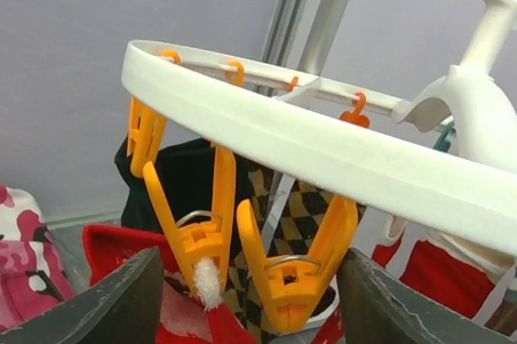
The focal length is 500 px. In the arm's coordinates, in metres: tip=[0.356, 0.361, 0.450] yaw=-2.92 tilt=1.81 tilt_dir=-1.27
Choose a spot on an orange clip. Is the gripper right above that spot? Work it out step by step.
Orange clip: at (288, 277)
Where the gripper would land: (249, 257)
Error right in the image ≈ 0.011 m
Error up in the image ≈ -0.010 m
Image right, in the arm's axes = (cos(yaw), sin(yaw)) = (cos(-2.92), sin(-2.92)) = (-0.976, -0.220)
Image up, in the arm's axes = (-sin(yaw), cos(yaw)) = (0.220, -0.976)
Move = error right × image right + error up × image up = 0.011 × (-0.976, -0.220) + (-0.010) × (0.220, -0.976) = (-0.013, 0.007) m
New position = tip + move = (0.356, 0.361) + (-0.013, 0.007) = (0.343, 0.368) m
Length of the move = √((-0.013)² + 0.007²) = 0.015 m
Lined up (within 0.02 m)? 0.015 < 0.02, so yes
